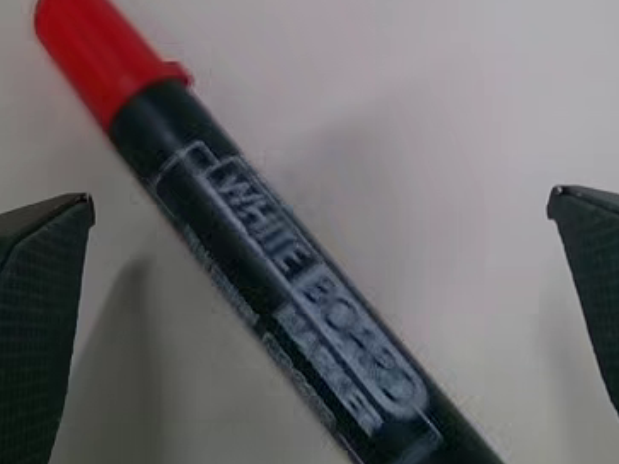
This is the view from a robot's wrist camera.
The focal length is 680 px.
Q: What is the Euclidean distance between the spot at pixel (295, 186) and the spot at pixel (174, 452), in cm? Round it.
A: 5
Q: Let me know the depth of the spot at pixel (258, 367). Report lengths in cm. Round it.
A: 12
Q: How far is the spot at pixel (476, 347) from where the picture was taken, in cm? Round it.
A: 12
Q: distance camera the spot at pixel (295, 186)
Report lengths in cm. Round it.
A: 13
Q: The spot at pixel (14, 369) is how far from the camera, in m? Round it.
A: 0.07
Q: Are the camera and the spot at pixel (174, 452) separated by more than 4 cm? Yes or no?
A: Yes
